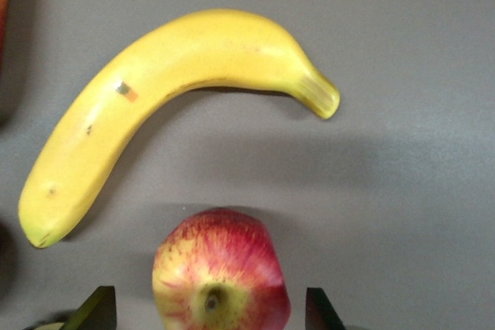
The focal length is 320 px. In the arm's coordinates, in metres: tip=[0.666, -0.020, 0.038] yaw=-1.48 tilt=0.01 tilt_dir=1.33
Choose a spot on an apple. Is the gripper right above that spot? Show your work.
Apple: pixel (218, 284)
Where the gripper would land: (210, 305)
Offset right in the image ≈ 0.006 m
Offset up in the image ≈ 0.019 m
Image right, in the arm's axes = (cos(yaw), sin(yaw)) = (cos(-1.48), sin(-1.48)) = (0.091, -0.996)
Image up, in the arm's axes = (-sin(yaw), cos(yaw)) = (0.996, 0.091)
Move = offset right × image right + offset up × image up = 0.006 × (0.091, -0.996) + 0.019 × (0.996, 0.091) = (0.019, -0.004) m
New position = tip + move = (0.666, -0.020) + (0.019, -0.004) = (0.685, -0.024) m
Distance to move = √(0.019² + (-0.004)²) = 0.019 m
Lined up (within 0.02 m)? 0.019 < 0.02, so yes
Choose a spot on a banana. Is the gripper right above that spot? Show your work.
Banana: pixel (162, 102)
Where the gripper would land: (210, 305)
Offset right in the image ≈ -0.023 m
Offset up in the image ≈ 0.103 m
Image right, in the arm's axes = (cos(yaw), sin(yaw)) = (cos(-1.48), sin(-1.48)) = (0.091, -0.996)
Image up, in the arm's axes = (-sin(yaw), cos(yaw)) = (0.996, 0.091)
Move = offset right × image right + offset up × image up = -0.023 × (0.091, -0.996) + 0.103 × (0.996, 0.091) = (0.100, 0.032) m
New position = tip + move = (0.666, -0.020) + (0.100, 0.032) = (0.766, 0.012) m
Distance to move = √(0.100² + 0.032²) = 0.105 m
Lined up (within 0.02 m)? 0.105 ≥ 0.02, so no
